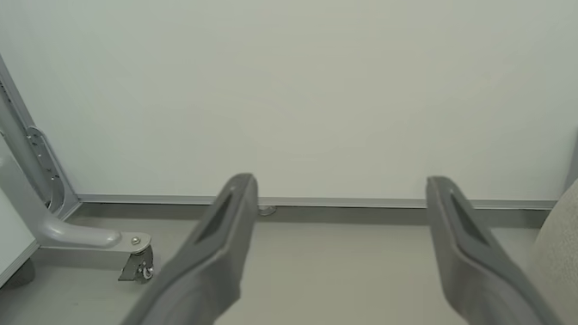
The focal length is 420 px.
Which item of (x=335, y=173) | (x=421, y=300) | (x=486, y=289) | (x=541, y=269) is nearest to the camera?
(x=486, y=289)

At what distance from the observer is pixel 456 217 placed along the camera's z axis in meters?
0.092

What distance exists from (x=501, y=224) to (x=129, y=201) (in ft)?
2.222

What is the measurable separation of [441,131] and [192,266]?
1.886ft

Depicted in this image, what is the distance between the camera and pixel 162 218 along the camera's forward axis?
0.852 meters

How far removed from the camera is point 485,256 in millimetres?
80

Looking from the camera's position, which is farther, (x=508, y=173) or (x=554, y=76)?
(x=508, y=173)

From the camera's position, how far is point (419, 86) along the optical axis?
57.2cm

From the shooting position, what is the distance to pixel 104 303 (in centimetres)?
70.4

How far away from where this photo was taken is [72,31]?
643 mm

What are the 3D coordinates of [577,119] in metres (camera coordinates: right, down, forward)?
(0.401, -0.059, 0.546)

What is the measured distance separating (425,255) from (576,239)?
36.2cm

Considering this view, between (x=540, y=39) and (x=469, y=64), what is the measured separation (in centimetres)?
9.1

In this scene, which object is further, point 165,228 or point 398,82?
point 165,228

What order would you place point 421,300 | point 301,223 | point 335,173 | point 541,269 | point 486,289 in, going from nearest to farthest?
point 486,289 < point 541,269 < point 421,300 < point 335,173 < point 301,223

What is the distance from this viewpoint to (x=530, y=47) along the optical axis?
51.0 cm

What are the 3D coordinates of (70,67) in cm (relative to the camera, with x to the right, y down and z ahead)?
(-33.9, -14.9, 68.0)

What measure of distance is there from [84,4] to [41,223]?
356 millimetres

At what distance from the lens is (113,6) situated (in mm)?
606

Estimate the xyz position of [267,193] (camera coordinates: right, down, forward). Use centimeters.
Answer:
(-3.5, 5.5, 74.4)

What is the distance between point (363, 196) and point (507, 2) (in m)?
0.361

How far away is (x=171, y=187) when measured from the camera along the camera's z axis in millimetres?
780

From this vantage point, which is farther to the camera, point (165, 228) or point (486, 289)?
point (165, 228)
